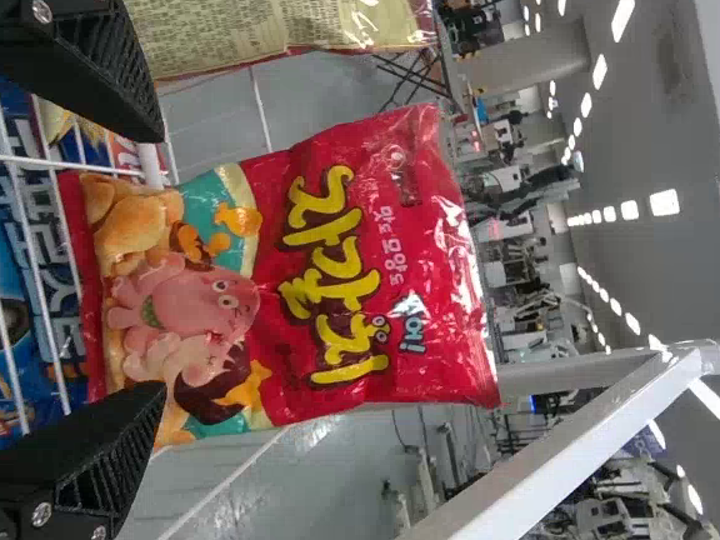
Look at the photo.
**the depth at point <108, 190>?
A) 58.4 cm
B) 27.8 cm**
B) 27.8 cm

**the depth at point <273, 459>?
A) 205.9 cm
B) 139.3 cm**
A) 205.9 cm

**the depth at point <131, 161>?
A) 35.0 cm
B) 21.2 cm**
A) 35.0 cm

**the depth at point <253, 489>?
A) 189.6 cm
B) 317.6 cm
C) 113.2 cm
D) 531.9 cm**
A) 189.6 cm

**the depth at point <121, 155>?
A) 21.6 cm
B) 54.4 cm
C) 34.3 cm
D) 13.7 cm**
C) 34.3 cm

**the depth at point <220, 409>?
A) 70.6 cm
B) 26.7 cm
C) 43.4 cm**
B) 26.7 cm

